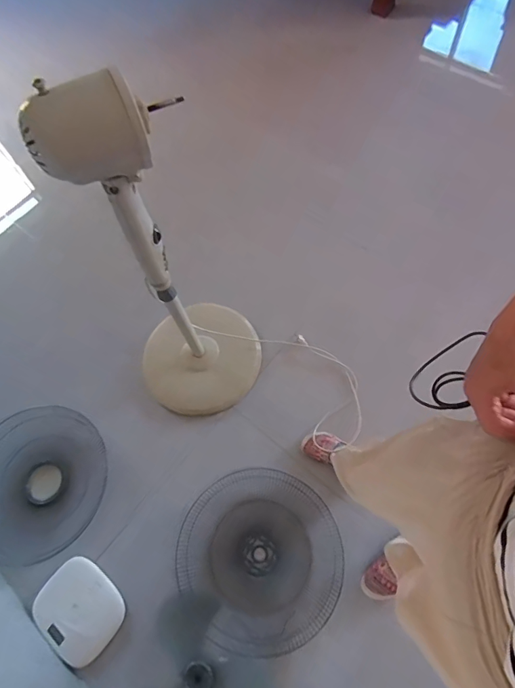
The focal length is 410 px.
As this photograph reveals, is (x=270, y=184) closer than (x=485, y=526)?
No

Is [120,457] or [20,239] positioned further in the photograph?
[20,239]

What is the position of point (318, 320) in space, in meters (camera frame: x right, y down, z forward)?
(0.206, -0.079, 1.395)

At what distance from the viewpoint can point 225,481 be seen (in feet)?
3.894

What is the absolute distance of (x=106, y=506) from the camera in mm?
1234

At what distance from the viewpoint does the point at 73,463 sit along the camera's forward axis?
1289mm

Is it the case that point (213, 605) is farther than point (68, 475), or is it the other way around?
point (68, 475)

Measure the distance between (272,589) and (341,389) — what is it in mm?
613

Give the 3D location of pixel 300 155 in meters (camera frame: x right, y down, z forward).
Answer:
(0.271, -1.190, 2.587)

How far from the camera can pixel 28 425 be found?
4.203 ft

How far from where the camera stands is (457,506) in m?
0.373

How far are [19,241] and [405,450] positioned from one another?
179.8 centimetres

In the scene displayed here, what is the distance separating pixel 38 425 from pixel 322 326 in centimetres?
96.3

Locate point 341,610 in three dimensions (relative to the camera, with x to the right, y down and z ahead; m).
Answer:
(0.219, 0.691, 1.064)

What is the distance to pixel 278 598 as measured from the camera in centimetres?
108.6

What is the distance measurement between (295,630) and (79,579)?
605 mm

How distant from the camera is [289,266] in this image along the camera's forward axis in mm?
1481

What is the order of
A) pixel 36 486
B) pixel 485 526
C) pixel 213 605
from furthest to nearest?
pixel 36 486, pixel 213 605, pixel 485 526

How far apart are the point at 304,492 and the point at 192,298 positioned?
79.6 centimetres

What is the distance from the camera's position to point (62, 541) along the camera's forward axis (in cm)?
119.5

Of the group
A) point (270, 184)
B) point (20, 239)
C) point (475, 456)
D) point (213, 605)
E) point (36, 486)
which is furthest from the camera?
point (270, 184)

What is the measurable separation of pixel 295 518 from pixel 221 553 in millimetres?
226

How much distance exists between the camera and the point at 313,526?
45.43 inches
